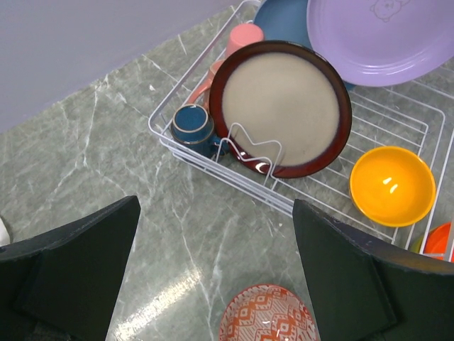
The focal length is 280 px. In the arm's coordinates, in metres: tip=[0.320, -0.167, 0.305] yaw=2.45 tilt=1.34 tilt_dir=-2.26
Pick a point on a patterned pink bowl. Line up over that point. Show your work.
Patterned pink bowl: at (265, 312)
Where the gripper would land: (224, 270)
Offset right in the picture ~ 0.057 m
Offset up in the picture ~ -0.056 m
Picture right, in the arm's axes = (cos(yaw), sin(yaw)) = (cos(2.45), sin(2.45)) = (-0.770, 0.638)
Picture up, in the arm's axes = (-sin(yaw), cos(yaw)) = (-0.638, -0.770)
Move = offset right * picture right + offset up * picture up = 0.057 * (-0.770, 0.638) + (-0.056) * (-0.638, -0.770) = (-0.008, 0.079) m
New position = tip + move = (0.320, -0.167) + (-0.008, 0.079) = (0.312, -0.088) m
Length of the move = sqrt((-0.008)**2 + 0.079**2) = 0.079 m
Lined up before the move (within 0.02 m)? 0.079 >= 0.02, so no
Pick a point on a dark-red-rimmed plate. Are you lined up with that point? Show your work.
Dark-red-rimmed plate: at (274, 88)
Where the gripper would land: (224, 270)
Offset right in the picture ~ 0.066 m
Offset up in the picture ~ 0.216 m
Picture right, in the arm's axes = (cos(yaw), sin(yaw)) = (cos(2.45), sin(2.45)) = (-0.770, 0.638)
Picture up, in the arm's axes = (-sin(yaw), cos(yaw)) = (-0.638, -0.770)
Move = offset right * picture right + offset up * picture up = 0.066 * (-0.770, 0.638) + 0.216 * (-0.638, -0.770) = (-0.189, -0.124) m
New position = tip + move = (0.320, -0.167) + (-0.189, -0.124) = (0.131, -0.291) m
Length of the move = sqrt((-0.189)**2 + (-0.124)**2) = 0.226 m
Lined up (within 0.02 m)? 0.226 >= 0.02, so no
